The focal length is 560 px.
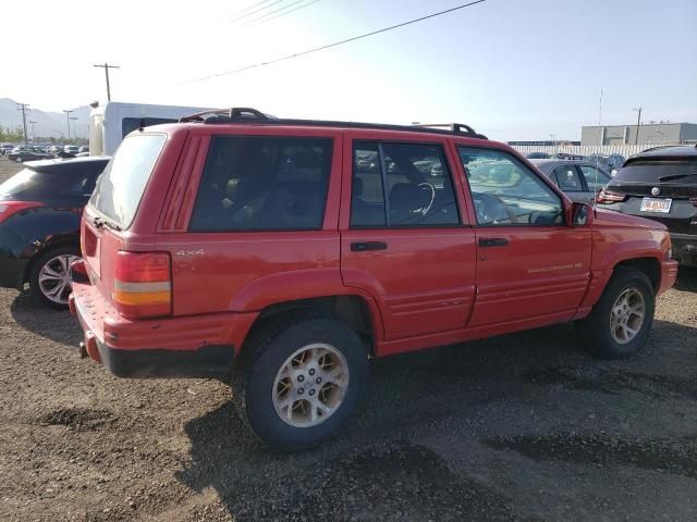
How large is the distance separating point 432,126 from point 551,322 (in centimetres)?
179

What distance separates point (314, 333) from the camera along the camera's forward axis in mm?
3211

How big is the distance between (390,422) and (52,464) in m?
2.00

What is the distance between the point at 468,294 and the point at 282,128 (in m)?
1.64

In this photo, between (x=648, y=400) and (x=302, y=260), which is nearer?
(x=302, y=260)

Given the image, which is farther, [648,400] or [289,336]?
[648,400]

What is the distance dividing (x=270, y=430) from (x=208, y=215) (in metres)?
1.25

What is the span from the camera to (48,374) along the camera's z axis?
171 inches

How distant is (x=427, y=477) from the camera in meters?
3.05

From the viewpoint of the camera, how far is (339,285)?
321 centimetres

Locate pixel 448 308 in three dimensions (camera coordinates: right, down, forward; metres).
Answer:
(0.66, 0.31, 3.73)

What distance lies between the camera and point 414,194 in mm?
3639

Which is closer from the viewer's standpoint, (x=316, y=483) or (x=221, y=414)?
(x=316, y=483)

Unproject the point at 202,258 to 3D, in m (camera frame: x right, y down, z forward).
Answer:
(-0.73, -0.01, 2.83)

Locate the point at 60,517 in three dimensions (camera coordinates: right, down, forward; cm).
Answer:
(-138, 123, 271)

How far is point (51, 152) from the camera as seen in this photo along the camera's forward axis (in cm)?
5656

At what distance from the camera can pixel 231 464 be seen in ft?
10.4

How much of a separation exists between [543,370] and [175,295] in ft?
10.3

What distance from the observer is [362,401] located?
12.1ft

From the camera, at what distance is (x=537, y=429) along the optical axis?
11.9 feet

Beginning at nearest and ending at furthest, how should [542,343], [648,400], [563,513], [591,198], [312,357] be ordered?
[563,513] → [312,357] → [648,400] → [542,343] → [591,198]

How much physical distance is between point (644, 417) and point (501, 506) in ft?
5.28

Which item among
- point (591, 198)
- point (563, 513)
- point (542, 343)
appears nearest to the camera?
point (563, 513)
